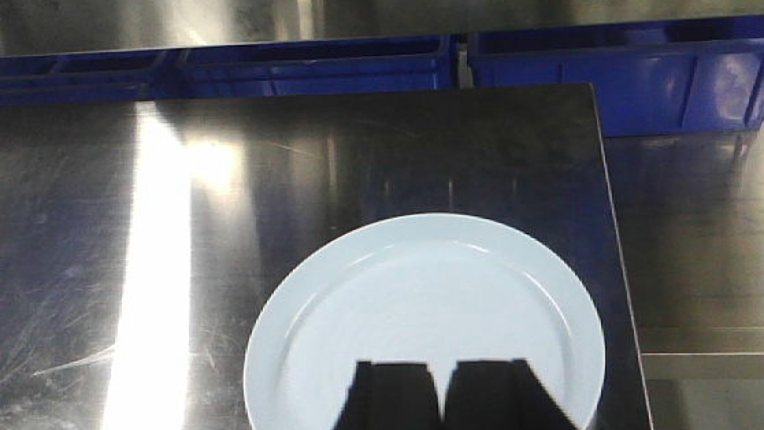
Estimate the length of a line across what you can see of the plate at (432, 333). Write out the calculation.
Real span ≈ 18.6 cm
Edges: (245, 370), (591, 303)
Span in pixels = √((591 - 245)² + (370 - 303)²) = 352 px
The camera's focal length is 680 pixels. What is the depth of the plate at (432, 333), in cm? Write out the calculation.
Depth = focal length · real span / span in pixels = 680 · 18.6 / 352 = 35.9 cm
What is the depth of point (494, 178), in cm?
46.5
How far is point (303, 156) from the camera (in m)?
0.501
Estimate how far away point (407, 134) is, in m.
0.508
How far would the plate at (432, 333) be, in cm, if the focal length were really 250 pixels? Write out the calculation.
Depth = focal length · real span / span in pixels = 250 · 18.6 / 352 = 13.2 cm
